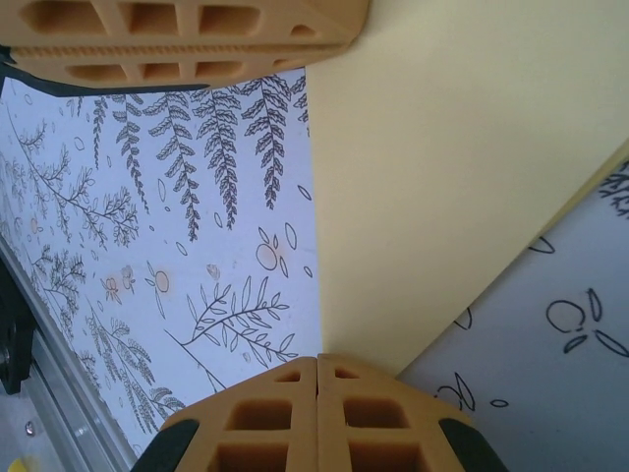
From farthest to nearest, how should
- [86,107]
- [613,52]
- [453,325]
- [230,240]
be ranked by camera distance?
[86,107], [230,240], [453,325], [613,52]

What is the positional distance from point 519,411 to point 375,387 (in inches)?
1.03

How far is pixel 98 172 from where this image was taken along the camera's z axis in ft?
0.538

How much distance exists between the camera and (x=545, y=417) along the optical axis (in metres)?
0.067

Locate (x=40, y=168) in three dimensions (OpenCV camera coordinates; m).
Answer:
(-0.148, -0.036, 0.206)

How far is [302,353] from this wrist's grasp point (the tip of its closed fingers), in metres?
0.010

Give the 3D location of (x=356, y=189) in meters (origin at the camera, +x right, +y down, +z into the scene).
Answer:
(0.009, -0.010, 0.085)

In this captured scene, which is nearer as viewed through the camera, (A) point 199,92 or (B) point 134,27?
(B) point 134,27

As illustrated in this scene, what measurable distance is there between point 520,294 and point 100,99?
0.165 m

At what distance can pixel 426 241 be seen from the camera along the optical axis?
76 millimetres

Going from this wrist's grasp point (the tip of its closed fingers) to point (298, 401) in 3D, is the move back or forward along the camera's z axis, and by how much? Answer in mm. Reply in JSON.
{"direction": "back", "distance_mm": 23}

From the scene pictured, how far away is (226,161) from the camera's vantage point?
0.369 ft

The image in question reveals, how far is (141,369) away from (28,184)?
0.142 metres

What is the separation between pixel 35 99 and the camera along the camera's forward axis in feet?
0.659

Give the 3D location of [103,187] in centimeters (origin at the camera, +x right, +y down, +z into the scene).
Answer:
(-9.0, -2.0, 16.3)

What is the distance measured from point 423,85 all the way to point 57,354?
24.8 centimetres

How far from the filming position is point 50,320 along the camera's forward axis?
0.225 meters

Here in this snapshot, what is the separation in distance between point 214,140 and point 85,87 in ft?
0.131

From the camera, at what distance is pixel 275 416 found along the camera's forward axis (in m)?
0.073

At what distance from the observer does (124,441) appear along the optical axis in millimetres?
177

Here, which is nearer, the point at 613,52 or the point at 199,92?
the point at 613,52

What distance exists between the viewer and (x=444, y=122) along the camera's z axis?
7.1 centimetres

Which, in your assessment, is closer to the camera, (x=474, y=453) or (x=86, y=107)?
(x=474, y=453)

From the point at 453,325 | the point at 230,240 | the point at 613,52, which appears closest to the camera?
the point at 613,52

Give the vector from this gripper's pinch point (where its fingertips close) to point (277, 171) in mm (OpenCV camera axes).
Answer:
(-10, -51, 7)

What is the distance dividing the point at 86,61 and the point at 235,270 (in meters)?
0.066

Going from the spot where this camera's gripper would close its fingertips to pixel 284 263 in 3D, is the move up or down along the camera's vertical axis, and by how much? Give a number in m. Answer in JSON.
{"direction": "up", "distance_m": 0.027}
